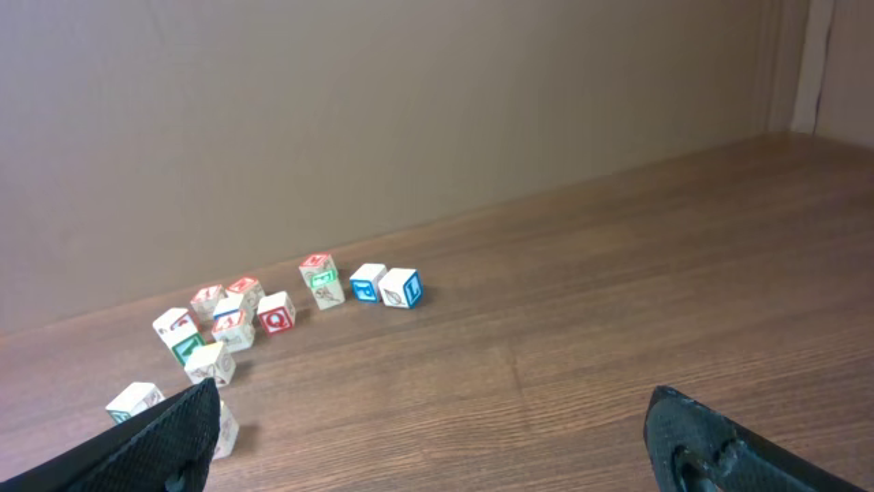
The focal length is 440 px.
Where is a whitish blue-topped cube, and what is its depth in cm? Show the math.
Location: (365, 279)
Edge pixels: (368, 264), (368, 301)
Apparent size = 301 - 264 = 37 px
Actual size ≈ 4.1 cm
Distance from the camera = focal length × actual size / apparent size = 440 × 4.1 / 37 = 48.8 cm
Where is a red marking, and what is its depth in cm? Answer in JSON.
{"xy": [241, 286], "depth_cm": 52.7}
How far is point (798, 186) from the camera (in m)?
0.480
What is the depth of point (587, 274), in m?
0.432
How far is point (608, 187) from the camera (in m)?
0.589
